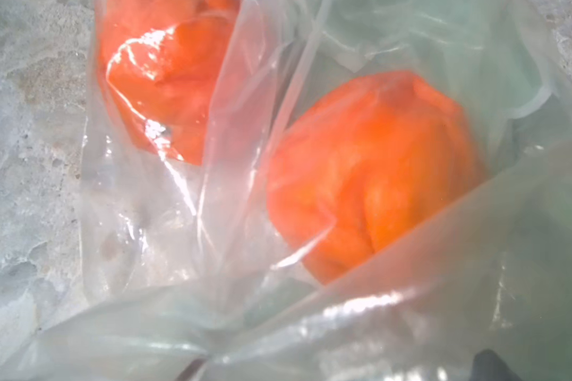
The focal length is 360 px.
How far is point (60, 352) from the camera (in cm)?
14.6
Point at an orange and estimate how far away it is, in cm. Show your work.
Pixel: (166, 23)
Opposite edges: (97, 37), (220, 68)
Size in pixels = √((220 − 97)² + (68 − 37)²) = 127 px
Physical size ≈ 6.0 cm
Depth = focal length × physical size ÷ size in pixels = 360 × 6.0 ÷ 127 = 17.0 cm
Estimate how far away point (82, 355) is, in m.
0.145
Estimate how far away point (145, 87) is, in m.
0.157
